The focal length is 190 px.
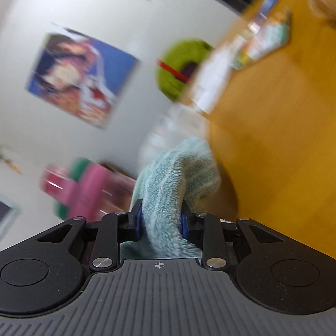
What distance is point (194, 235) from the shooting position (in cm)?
9.3

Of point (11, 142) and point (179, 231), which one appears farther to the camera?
point (11, 142)

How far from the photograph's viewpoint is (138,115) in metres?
1.615

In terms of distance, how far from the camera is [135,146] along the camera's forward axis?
1.748 m

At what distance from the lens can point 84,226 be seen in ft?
0.261

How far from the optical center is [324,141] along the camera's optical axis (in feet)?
0.390

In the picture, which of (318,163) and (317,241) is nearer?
(317,241)

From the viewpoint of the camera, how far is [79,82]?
142.7cm

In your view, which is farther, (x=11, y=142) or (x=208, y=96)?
(x=11, y=142)

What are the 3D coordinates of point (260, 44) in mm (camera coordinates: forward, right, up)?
(267, 170, 223)

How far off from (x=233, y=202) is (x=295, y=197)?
81 millimetres

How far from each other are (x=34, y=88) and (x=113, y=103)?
0.836 m

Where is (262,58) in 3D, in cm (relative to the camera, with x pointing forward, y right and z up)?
(26.4, 16.4, 18.7)

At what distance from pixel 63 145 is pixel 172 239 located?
75.23 inches

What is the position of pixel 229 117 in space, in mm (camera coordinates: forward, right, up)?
(298, 101, 81)

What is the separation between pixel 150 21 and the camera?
1238mm

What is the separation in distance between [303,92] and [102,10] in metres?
1.735

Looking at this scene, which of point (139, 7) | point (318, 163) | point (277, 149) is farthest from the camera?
point (139, 7)

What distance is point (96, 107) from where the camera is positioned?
1550mm

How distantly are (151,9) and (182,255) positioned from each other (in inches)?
68.42

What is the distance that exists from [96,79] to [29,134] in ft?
3.071

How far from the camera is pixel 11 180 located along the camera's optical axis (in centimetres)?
143.9

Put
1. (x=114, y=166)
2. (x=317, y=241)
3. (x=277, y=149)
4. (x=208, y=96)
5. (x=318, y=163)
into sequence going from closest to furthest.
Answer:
(x=317, y=241), (x=318, y=163), (x=277, y=149), (x=208, y=96), (x=114, y=166)
